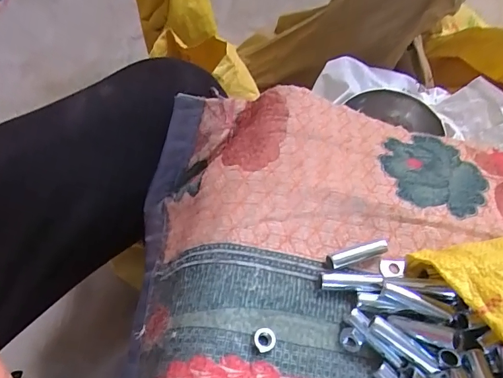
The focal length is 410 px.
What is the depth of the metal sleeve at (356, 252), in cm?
27.9
